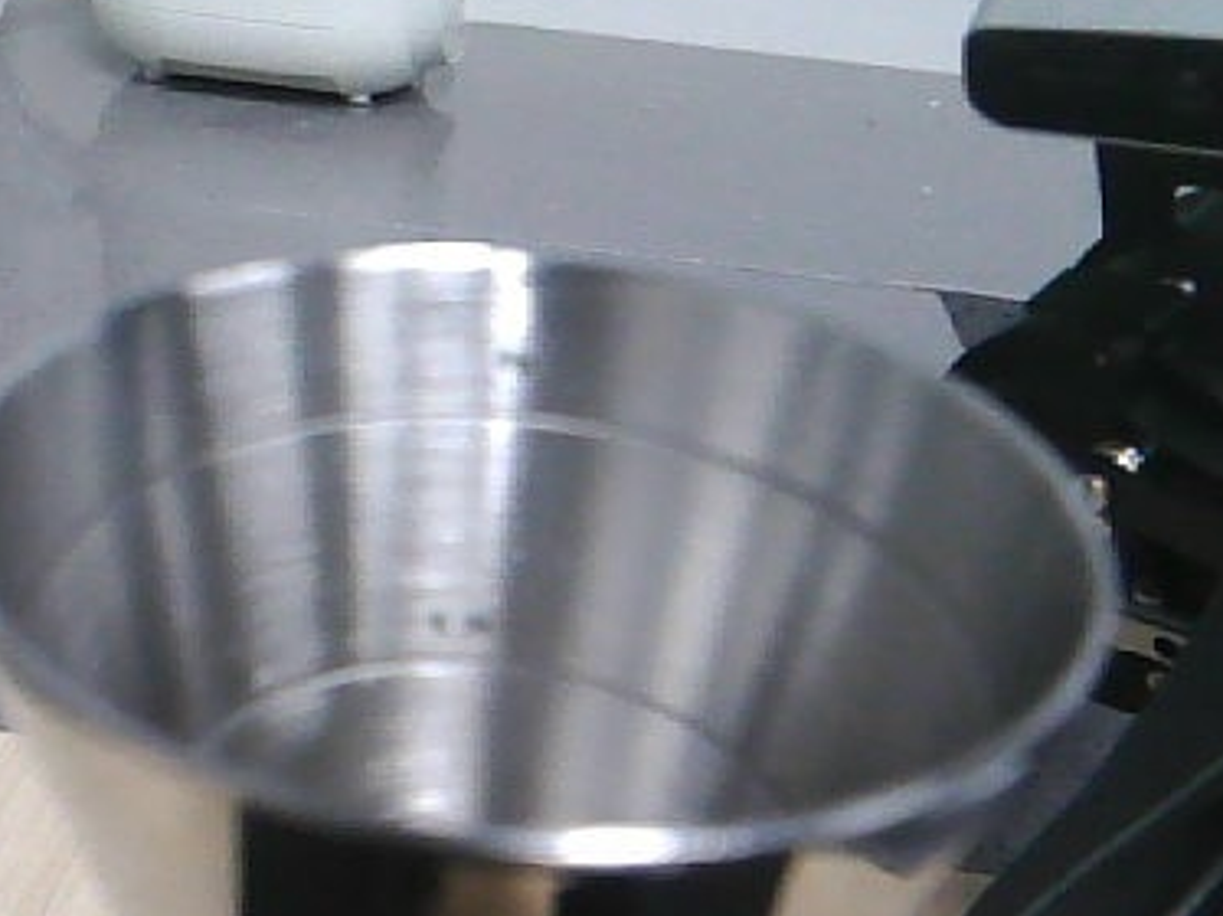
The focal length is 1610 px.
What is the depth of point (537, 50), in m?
1.153
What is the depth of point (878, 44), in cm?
119.2
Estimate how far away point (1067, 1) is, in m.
0.222
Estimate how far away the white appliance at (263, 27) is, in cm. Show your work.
Actual size ≈ 20.9 cm
Endpoints: (99, 27), (459, 27)
Apparent size = 459 - 99 = 360 px
Depth = focal length * actual size / apparent size = 1610 * 20.9 / 360 = 93.5 cm
